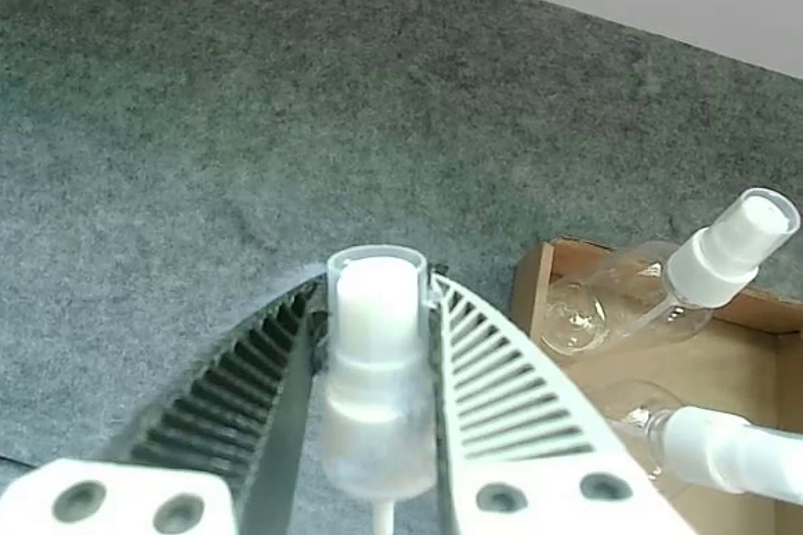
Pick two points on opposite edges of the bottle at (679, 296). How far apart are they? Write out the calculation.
Physical size ≈ 3.6 cm
Endpoints: (654, 243), (696, 332)
Size in the image = √((696 − 654)² + (332 − 243)²) = 98 px
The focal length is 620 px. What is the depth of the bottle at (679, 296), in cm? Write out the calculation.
Depth = focal length × physical size ÷ size in the image = 620 × 3.6 ÷ 98 = 22.8 cm
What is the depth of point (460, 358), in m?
0.107
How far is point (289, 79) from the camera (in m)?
0.340
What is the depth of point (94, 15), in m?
0.338
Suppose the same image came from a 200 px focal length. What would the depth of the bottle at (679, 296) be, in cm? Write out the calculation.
Depth = focal length × physical size ÷ size in the image = 200 × 3.6 ÷ 98 = 7.3 cm
